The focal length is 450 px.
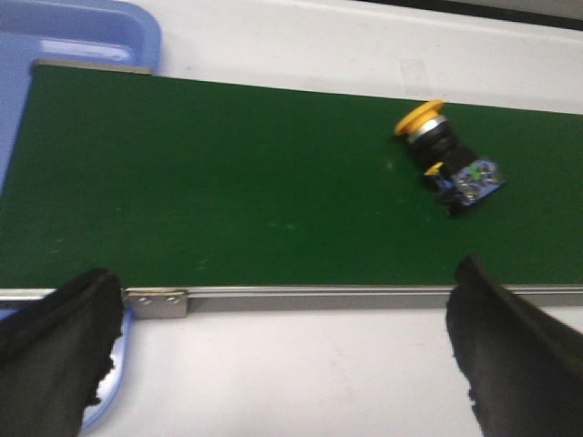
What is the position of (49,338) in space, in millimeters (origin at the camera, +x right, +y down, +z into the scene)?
(-44, 25, 81)

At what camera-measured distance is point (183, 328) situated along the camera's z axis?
310mm

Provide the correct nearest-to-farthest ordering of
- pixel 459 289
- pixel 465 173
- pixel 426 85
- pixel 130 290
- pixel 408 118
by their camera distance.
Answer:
pixel 459 289 < pixel 130 290 < pixel 465 173 < pixel 408 118 < pixel 426 85

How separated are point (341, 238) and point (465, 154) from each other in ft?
0.328

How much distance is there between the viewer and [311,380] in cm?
31.1

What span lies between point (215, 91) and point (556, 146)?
26.9 cm

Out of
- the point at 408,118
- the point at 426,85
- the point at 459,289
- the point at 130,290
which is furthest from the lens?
the point at 426,85

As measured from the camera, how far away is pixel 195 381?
29.7 cm

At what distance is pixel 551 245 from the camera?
0.317 meters

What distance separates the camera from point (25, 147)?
276 millimetres

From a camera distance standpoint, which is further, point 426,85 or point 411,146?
point 426,85

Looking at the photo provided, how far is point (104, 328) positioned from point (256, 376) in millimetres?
226

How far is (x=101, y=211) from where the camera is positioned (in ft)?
0.877

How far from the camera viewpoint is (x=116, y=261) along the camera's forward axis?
256 mm

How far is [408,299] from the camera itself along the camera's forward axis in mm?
337

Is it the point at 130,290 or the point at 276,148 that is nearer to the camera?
the point at 130,290

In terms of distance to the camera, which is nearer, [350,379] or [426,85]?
[350,379]

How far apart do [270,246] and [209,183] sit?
5.7 cm

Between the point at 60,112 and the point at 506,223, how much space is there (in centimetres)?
31.0

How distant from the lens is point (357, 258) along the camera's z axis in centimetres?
28.6

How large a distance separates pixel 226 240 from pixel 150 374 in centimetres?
10.5

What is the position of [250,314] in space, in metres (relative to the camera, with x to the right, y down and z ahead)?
(-0.030, 0.084, 0.323)

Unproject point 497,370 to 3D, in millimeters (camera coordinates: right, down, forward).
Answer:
(41, 34, 89)
